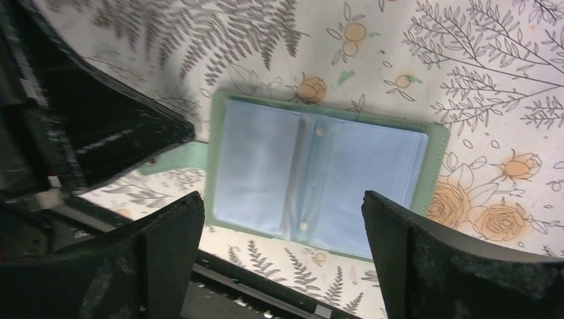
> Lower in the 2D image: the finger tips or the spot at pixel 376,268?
The spot at pixel 376,268.
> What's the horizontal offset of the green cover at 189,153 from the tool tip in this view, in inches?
2.9 inches left.
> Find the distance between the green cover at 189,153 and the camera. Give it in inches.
8.7 inches.
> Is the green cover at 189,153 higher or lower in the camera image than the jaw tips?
Higher.
